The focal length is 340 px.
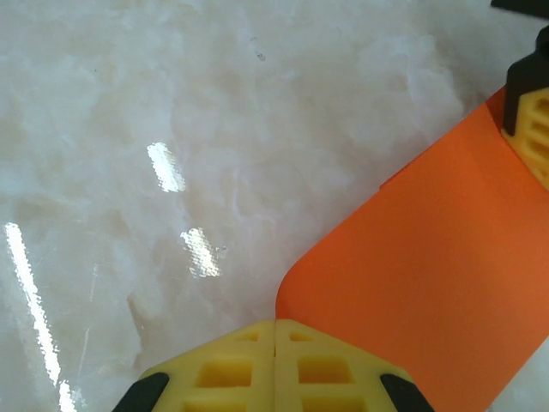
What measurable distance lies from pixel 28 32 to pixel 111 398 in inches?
5.78

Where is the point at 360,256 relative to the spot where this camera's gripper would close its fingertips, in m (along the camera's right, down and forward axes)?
(0.030, -0.018, 0.029)

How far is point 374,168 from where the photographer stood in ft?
0.508

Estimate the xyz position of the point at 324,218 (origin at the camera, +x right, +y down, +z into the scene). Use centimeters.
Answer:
(2.1, 0.4, 14.4)

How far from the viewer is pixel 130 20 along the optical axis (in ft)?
0.488

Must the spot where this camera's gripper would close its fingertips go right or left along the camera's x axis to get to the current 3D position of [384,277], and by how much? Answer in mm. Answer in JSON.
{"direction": "right", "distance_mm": 39}

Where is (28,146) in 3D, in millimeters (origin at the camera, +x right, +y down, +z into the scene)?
(-94, -24, 127)

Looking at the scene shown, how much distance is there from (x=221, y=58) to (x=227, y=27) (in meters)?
0.018

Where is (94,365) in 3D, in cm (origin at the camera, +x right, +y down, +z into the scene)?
(-6.1, 5.3, 11.3)

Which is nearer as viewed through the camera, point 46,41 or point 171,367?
point 171,367

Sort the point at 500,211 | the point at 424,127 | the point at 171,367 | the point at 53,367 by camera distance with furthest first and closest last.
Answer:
the point at 424,127 → the point at 500,211 → the point at 53,367 → the point at 171,367

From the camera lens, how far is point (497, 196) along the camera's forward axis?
0.436ft

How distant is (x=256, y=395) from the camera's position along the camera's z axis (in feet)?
0.186

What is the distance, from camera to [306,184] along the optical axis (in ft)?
0.478

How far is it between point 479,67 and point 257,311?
0.178 metres

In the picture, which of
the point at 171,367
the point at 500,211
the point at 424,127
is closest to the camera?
the point at 171,367

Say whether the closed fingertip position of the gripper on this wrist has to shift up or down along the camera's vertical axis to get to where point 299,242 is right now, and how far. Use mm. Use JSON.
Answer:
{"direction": "up", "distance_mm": 22}

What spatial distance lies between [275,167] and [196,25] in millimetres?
77

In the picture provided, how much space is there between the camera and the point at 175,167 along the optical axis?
0.447 ft

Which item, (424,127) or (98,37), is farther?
(424,127)

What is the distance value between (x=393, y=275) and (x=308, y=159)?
0.198 feet

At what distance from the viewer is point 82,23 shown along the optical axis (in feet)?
0.472

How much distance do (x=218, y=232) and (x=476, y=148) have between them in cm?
11.0

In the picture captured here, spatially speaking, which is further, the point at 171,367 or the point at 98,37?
the point at 98,37

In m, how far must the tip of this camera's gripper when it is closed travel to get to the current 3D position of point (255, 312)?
0.036

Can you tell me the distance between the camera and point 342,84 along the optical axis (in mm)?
163

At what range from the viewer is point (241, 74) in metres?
0.153
